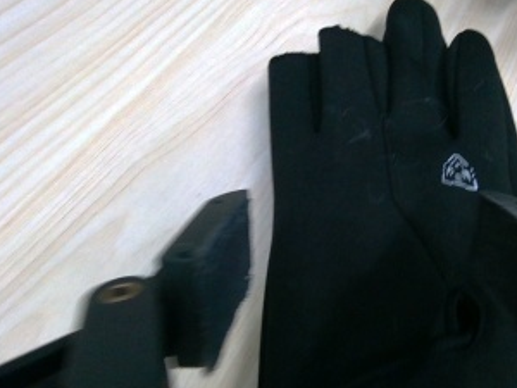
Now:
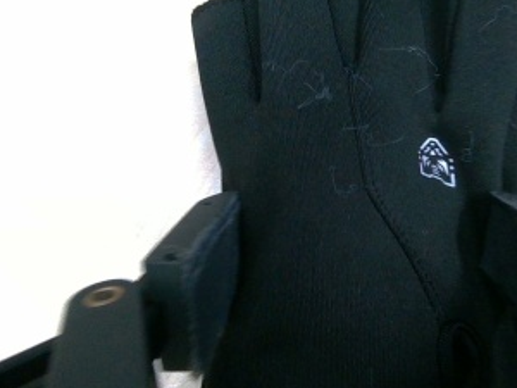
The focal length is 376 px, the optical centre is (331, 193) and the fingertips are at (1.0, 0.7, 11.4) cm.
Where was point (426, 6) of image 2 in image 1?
[438, 75]
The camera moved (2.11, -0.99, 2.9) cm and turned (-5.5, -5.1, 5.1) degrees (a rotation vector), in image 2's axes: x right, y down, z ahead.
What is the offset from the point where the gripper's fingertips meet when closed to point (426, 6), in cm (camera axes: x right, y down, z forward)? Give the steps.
Same point in image 1: (438, 75)
Lens distortion: small
With the camera's turn undone = (438, 75) rotated by (5.5, 5.1, -5.1) degrees = (467, 18)
Parallax in x = 467 - 426 = 41 px
Pixels from centre = 467 - 331 = 136 px
Depth = (focal length * move right - pixels from centre * move ahead) / parallax = (376 * 2.11 - 136 * 2.9) / 41 = (793.36 - 394.4) / 41 = 398.96 / 41 = 9.7 cm
Right of the camera = (x - centre x) * depth / focal length = (426 - 331) * 9.7 / 376 = 2.5 cm
Down from the camera = (y - centre y) * depth / focal length = (6 - 193) * 9.7 / 376 = -4.8 cm
Offset = (right, down, depth) - fingertips = (2.5, -4.8, 9.7) - (1.0, 0.7, 11.4) = (1.5, -5.5, -1.7) cm
If I closed now, would that point be between the fingertips? no
